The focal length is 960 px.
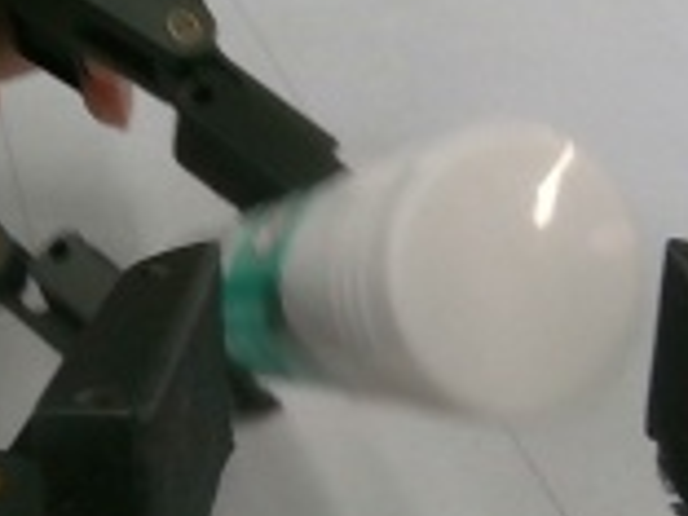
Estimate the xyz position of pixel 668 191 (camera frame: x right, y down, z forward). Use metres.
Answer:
(0.085, -0.017, 0.251)

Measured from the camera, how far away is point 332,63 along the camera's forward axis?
1.049 feet

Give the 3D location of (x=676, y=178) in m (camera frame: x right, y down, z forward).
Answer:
(0.088, -0.021, 0.254)

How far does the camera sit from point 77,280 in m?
0.134

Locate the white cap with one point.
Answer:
(478, 266)

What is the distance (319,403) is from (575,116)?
11.7 centimetres

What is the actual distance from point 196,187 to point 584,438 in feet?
0.465

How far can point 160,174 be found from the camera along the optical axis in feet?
0.980

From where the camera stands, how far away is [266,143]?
0.484 ft

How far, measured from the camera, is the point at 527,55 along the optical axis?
302 millimetres

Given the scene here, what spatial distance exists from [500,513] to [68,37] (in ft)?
0.412

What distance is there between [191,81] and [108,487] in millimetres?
93

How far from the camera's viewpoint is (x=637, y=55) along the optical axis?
0.954 feet

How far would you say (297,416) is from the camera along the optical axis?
0.226 metres

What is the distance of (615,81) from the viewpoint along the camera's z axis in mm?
285
